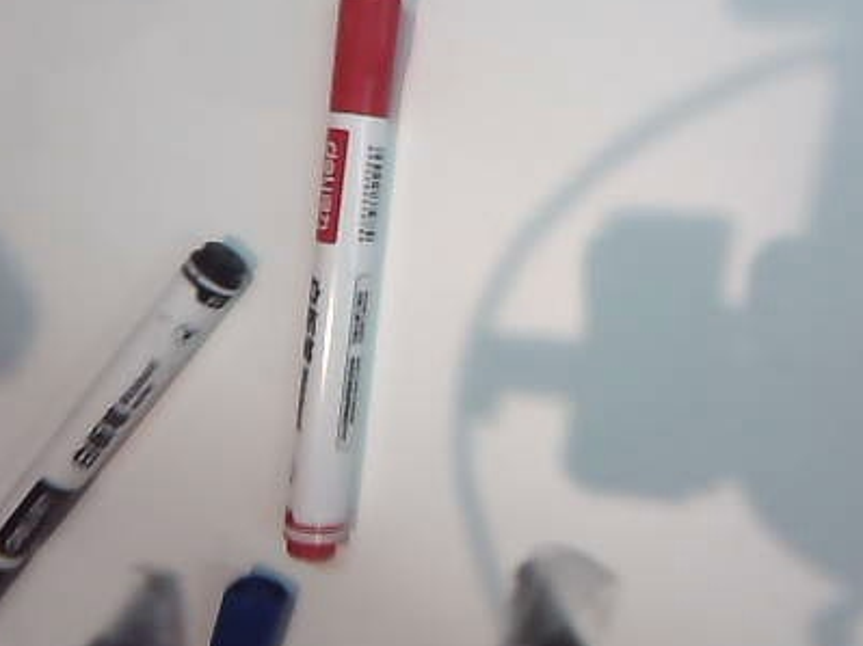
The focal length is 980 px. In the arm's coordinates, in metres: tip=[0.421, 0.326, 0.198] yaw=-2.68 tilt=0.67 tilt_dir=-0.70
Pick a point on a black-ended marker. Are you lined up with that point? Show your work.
Black-ended marker: at (210, 279)
Where the gripper would land if lowered vertically: (600, 381)
Gap right in the image: about -0.098 m
Gap up in the image: about 0.022 m
Image right, in the arm's axes = (cos(yaw), sin(yaw)) = (cos(-2.68), sin(-2.68)) = (-0.895, -0.445)
Image up, in the arm's axes = (-sin(yaw), cos(yaw)) = (0.445, -0.895)
Move = gap right * image right + gap up * image up = -0.098 * (-0.895, -0.445) + 0.022 * (0.445, -0.895) = (0.098, 0.024) m
Target = tip + move = (0.421, 0.326) + (0.098, 0.024) = (0.519, 0.350) m
Distance to move = sqrt(0.098^2 + 0.024^2) = 0.101 m
Lined up (within 0.02 m)? 0.101 >= 0.02, so no
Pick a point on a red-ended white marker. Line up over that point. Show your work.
Red-ended white marker: at (351, 217)
Where the gripper would land if lowered vertically: (600, 381)
Gap right in the image: about -0.059 m
Gap up in the image: about 0.038 m
Image right, in the arm's axes = (cos(yaw), sin(yaw)) = (cos(-2.68), sin(-2.68)) = (-0.895, -0.445)
Image up, in the arm's axes = (-sin(yaw), cos(yaw)) = (0.445, -0.895)
Move = gap right * image right + gap up * image up = -0.059 * (-0.895, -0.445) + 0.038 * (0.445, -0.895) = (0.070, -0.008) m
Target = tip + move = (0.421, 0.326) + (0.070, -0.008) = (0.491, 0.318) m
Distance to move = sqrt(0.070^2 + (-0.008)^2) = 0.070 m
Already lined up (within 0.02 m)? 0.070 >= 0.02, so no
